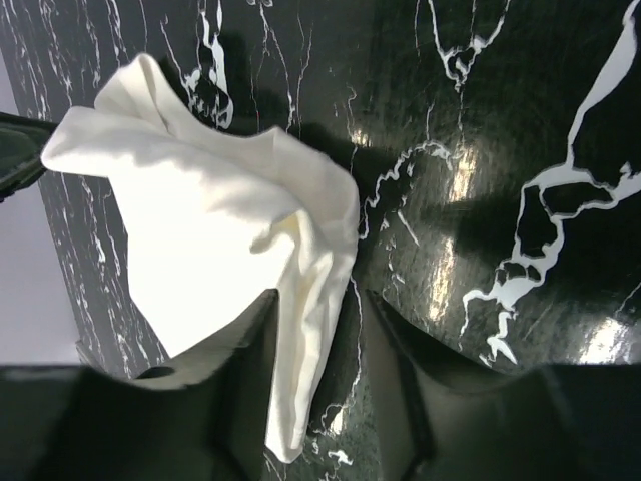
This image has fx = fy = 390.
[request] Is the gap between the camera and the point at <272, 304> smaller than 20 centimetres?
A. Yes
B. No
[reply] A
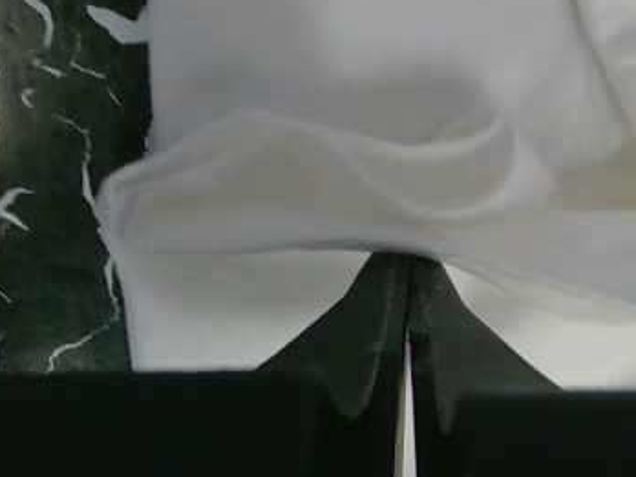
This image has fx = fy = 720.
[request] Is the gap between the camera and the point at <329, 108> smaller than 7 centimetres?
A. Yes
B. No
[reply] B
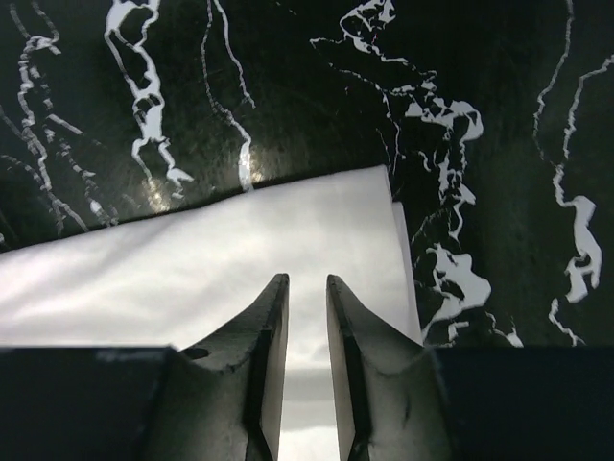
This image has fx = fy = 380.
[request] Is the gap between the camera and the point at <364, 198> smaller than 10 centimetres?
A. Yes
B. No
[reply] B
